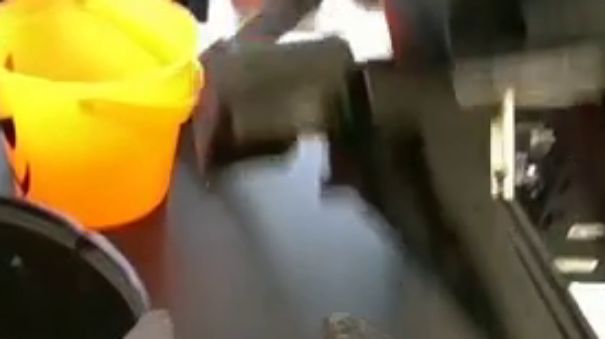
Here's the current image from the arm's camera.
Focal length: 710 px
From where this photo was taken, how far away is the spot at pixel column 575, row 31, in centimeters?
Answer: The camera is 21.0 cm from the spot at pixel column 575, row 31.
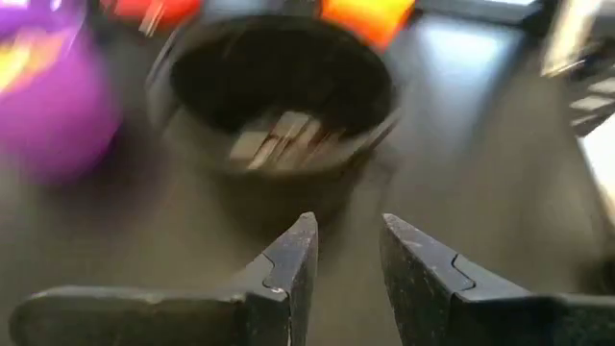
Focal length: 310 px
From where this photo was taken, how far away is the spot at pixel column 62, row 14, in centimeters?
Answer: The camera is 28.7 cm from the spot at pixel column 62, row 14.
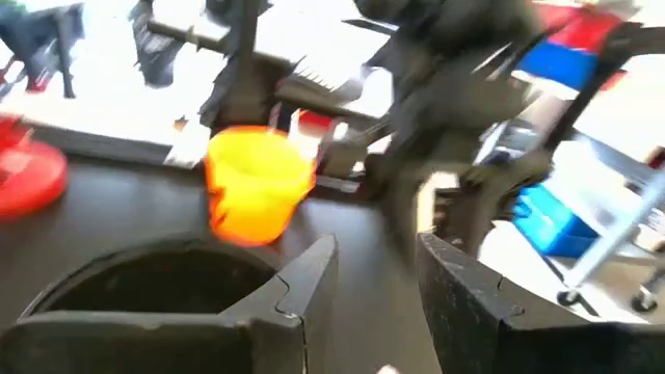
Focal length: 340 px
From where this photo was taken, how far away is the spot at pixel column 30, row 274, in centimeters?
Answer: The camera is 35.0 cm from the spot at pixel column 30, row 274.
